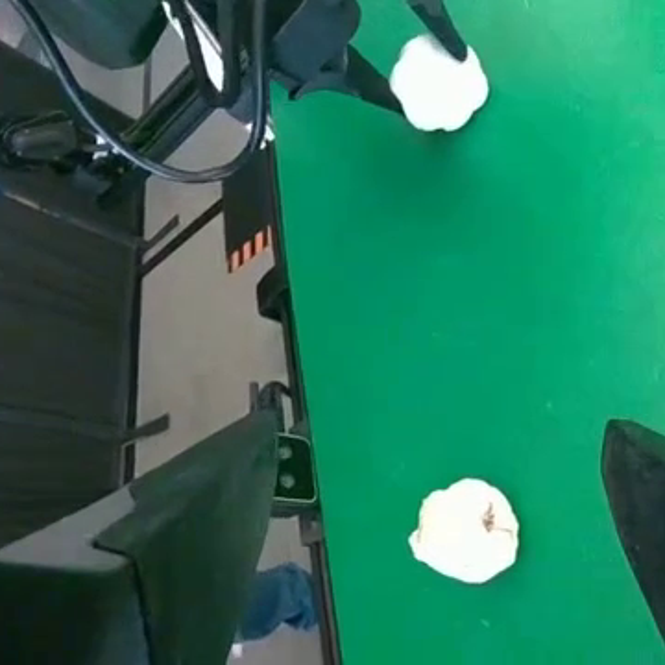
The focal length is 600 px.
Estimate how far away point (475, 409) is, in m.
0.32
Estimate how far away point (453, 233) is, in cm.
36.5
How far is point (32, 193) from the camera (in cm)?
229.0
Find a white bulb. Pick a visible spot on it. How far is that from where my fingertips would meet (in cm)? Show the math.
Where the fingertips would meet: pixel (446, 440), depth ≈ 10.9 cm
White bulb: pixel (438, 84), depth ≈ 36.0 cm
Forward = object depth − fingertip depth = 36.0 − 10.9 = 25.1 cm
Right of the fingertips ≈ 2.0 cm
Down from the fingertips ≈ -17.1 cm
Total distance = √(forward² + right² + down²) = √(25.1² + 2.0² + (-17.1)²) = 30.4 cm
